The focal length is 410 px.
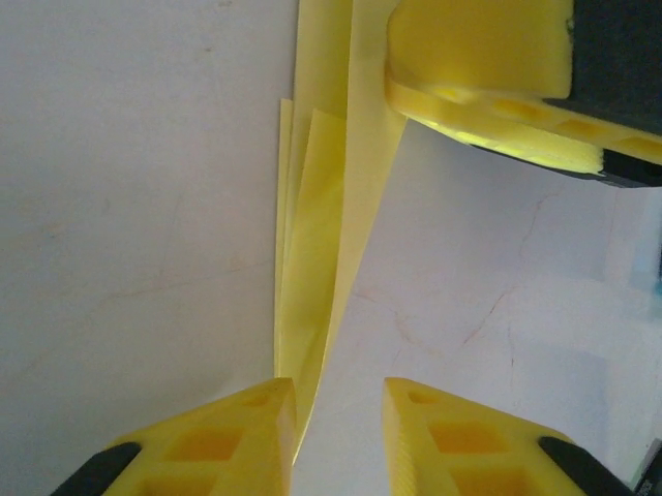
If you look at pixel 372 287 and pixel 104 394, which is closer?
pixel 104 394

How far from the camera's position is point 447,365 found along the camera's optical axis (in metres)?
0.159

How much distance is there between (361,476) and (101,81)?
0.133m

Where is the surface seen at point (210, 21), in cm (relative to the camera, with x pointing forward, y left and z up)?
(9.1, 2.7, 5.1)

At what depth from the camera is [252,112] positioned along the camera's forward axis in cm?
9.9

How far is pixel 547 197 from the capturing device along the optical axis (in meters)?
0.203

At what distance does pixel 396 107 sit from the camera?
0.379 ft

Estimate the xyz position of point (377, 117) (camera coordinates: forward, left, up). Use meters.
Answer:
(0.123, -0.014, 0.040)

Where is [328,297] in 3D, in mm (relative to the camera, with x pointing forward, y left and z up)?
(117, 1, -14)

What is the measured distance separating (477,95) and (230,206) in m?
0.059

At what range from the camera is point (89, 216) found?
79 mm

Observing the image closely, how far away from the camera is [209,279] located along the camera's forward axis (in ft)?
0.313

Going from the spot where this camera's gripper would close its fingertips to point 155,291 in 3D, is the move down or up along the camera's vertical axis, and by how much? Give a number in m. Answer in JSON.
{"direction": "up", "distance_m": 0.025}

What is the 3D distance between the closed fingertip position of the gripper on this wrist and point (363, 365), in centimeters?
3.7

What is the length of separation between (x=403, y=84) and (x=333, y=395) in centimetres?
8.9

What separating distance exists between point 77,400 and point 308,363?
56mm

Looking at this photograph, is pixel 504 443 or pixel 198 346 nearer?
pixel 504 443

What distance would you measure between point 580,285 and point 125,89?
0.252 meters

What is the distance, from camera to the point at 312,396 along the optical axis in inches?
4.59

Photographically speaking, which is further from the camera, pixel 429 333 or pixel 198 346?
pixel 429 333

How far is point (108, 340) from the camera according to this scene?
0.083 m

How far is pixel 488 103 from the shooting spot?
8.0 cm

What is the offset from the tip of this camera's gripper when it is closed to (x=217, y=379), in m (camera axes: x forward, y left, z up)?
(0.005, 0.029, 0.003)

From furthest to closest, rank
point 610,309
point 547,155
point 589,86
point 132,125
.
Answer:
point 610,309, point 547,155, point 132,125, point 589,86

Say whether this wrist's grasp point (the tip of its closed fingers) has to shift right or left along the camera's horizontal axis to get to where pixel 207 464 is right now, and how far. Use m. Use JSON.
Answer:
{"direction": "left", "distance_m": 0.020}

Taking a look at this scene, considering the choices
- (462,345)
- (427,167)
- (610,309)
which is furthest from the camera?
(610,309)

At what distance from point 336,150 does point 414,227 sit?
0.140ft
